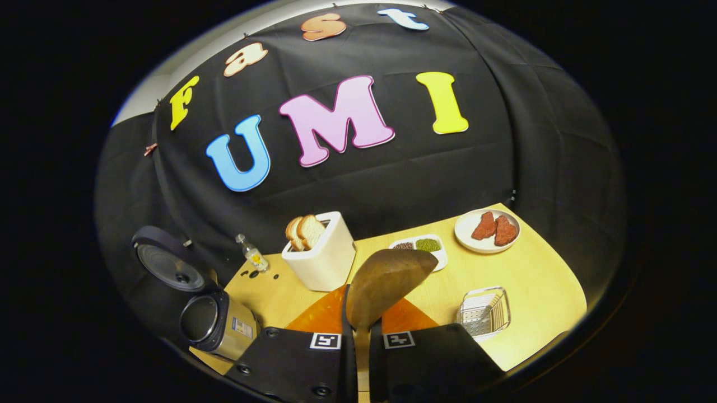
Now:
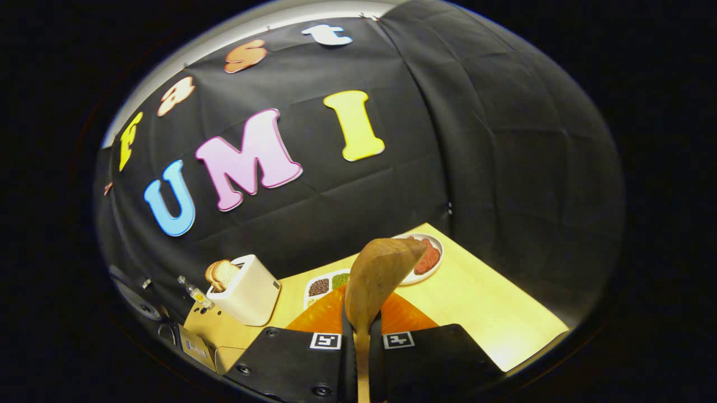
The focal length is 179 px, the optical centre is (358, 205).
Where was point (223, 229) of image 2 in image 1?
[300, 185]
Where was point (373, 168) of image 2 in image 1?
[457, 144]
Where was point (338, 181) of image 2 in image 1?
[427, 150]
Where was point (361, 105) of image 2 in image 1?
[449, 86]
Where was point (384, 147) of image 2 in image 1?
[468, 127]
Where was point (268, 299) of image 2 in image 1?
[346, 261]
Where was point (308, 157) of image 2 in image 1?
[399, 124]
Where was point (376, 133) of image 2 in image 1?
[462, 113]
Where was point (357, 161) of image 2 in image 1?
[445, 135]
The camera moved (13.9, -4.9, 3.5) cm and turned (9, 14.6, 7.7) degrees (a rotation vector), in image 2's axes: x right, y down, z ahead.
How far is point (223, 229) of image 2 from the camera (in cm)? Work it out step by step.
Same point in image 1: (300, 185)
Lens distortion: too large to triangulate
Depth by eye ≈ 54.3 cm
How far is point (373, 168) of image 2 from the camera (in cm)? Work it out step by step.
Same point in image 1: (457, 144)
Lens distortion: too large to triangulate
Depth by eye ≈ 66.4 cm
